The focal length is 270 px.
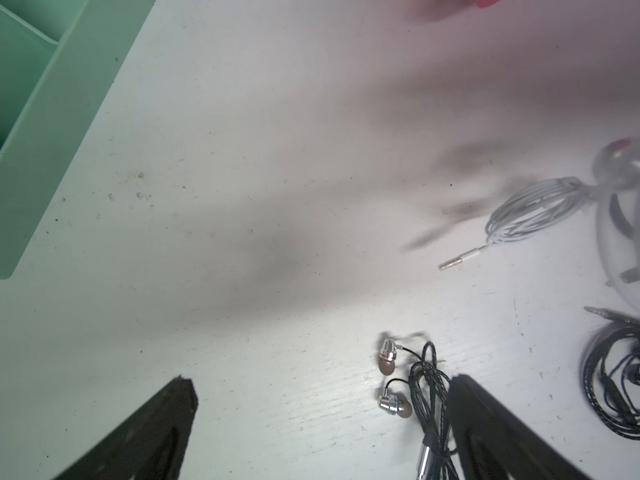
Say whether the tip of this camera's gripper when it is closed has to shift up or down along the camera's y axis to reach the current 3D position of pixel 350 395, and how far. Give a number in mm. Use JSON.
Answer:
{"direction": "down", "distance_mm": 59}

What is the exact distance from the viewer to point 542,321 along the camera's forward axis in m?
0.205

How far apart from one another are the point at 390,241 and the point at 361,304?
51 mm

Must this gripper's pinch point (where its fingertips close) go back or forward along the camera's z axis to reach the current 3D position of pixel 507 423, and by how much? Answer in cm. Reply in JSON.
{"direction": "back", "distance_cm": 2.6}

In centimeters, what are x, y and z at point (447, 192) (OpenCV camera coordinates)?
(10.2, -3.6, 21.3)

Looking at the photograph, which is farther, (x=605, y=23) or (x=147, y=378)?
(x=605, y=23)

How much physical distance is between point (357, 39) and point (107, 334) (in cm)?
29.5

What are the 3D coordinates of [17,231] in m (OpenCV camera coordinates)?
(-0.220, -0.006, 0.197)

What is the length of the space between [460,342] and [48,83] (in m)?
0.333

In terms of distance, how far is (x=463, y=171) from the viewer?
8.44 inches

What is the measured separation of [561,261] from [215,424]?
289 millimetres

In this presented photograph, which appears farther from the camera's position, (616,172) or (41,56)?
(616,172)

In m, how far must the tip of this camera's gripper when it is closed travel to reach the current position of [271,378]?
0.123

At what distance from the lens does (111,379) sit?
20.3 centimetres

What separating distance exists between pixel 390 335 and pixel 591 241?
0.574 feet

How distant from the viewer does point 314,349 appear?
20.4 centimetres

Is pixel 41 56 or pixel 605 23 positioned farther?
pixel 605 23

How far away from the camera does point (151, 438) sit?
74mm

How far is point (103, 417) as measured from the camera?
201 mm

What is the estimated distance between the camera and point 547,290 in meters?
0.207

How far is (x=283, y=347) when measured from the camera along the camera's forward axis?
8.04 inches

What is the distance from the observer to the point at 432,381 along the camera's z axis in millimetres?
194

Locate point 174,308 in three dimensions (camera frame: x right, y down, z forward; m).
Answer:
(-0.111, 0.049, 0.207)

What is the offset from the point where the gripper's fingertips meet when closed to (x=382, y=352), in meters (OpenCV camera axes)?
(0.045, 0.027, 0.101)

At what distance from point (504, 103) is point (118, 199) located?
1.048 feet
